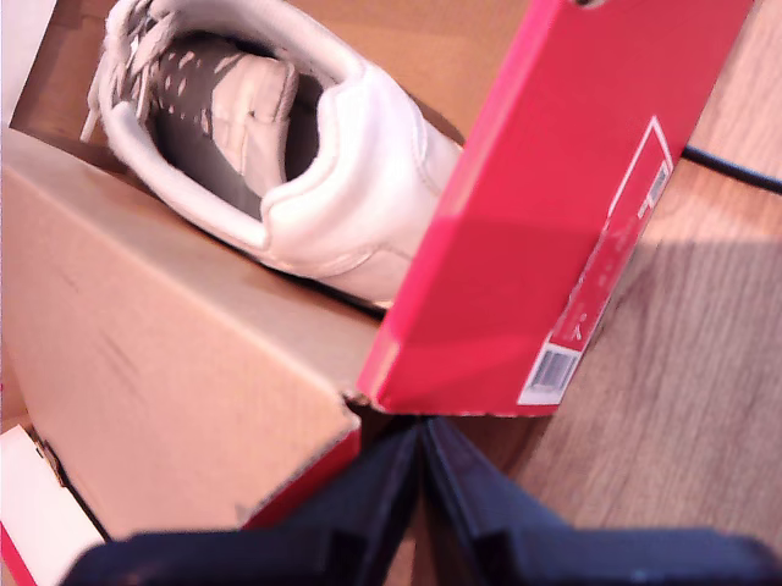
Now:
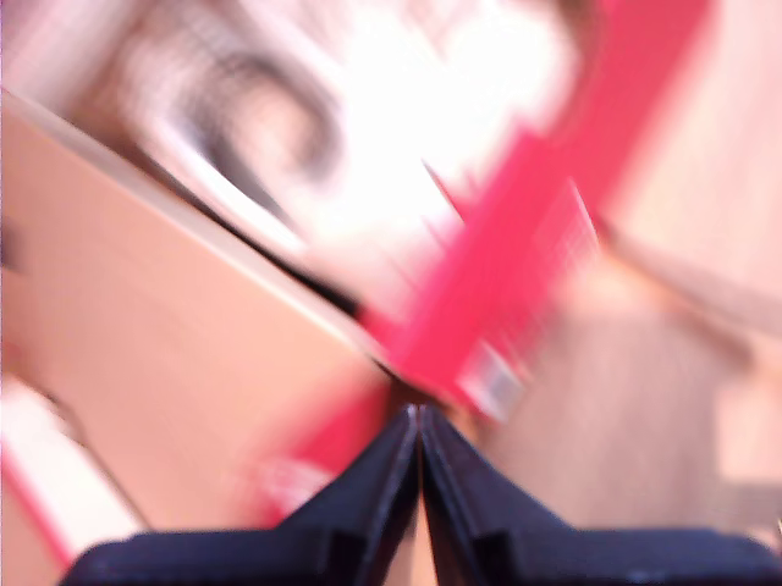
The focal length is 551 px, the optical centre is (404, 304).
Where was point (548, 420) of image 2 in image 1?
[633, 410]
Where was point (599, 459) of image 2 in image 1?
[711, 459]
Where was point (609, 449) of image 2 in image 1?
[724, 446]
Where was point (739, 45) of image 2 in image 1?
out of view
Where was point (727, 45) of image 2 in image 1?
out of view
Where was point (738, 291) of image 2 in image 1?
out of view
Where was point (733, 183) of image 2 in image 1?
out of view
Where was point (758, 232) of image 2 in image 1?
out of view
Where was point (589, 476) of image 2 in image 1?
[699, 483]
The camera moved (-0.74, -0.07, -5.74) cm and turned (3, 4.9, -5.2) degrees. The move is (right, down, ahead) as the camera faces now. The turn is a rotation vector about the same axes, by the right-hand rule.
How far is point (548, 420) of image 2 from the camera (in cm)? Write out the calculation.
Match in image 1: (633, 410)
Lens distortion: small
Corrected for the turn = (633, 410) rotated by (-3, -4.9, 5.2) degrees = (570, 454)
Shift in y = 454 − 420 = 34 px
Pixels from centre = 454 − 304 = 150 px
Depth = (focal length × move down − pixels from centre × move ahead) / shift = (551 × (-0.07) − 150 × (-5.74)) / 34 = (-38.57 − (-861)) / 34 = 822.43 / 34 = 24.2 cm
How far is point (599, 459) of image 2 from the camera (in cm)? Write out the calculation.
Match in image 1: (711, 459)
Lens distortion: small
Corrected for the turn = (711, 459) rotated by (-3, -4.9, 5.2) degrees = (641, 508)
Shift in y = 508 − 459 = 49 px
Pixels from centre = 508 − 304 = 204 px
Depth = (focal length × move down − pixels from centre × move ahead) / shift = (551 × (-0.07) − 204 × (-5.74)) / 49 = (-38.57 − (-1170.96)) / 49 = 1132.39 / 49 = 23.1 cm
